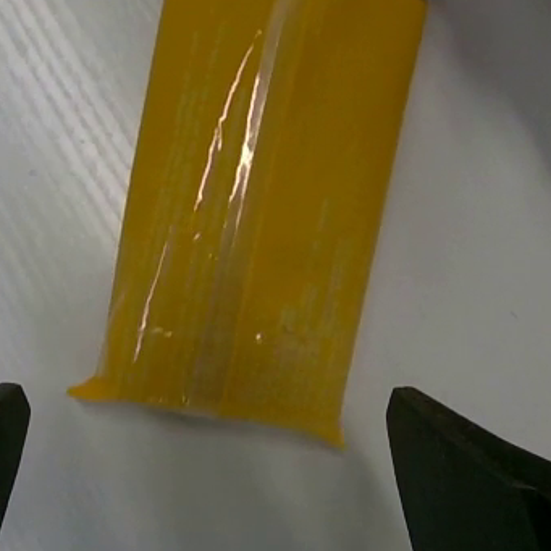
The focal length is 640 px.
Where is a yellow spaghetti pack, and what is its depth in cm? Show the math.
Location: (285, 58)
Edges: (137, 146), (385, 194)
Size in pixels = sqrt((385 - 137)**2 + (194 - 146)**2) = 253 px
Physical size ~ 8.0 cm
Distance = focal length * physical size / size in pixels = 640 * 8.0 / 253 = 20.2 cm
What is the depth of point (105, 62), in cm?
20.7
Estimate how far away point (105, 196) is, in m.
0.209
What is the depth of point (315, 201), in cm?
19.2
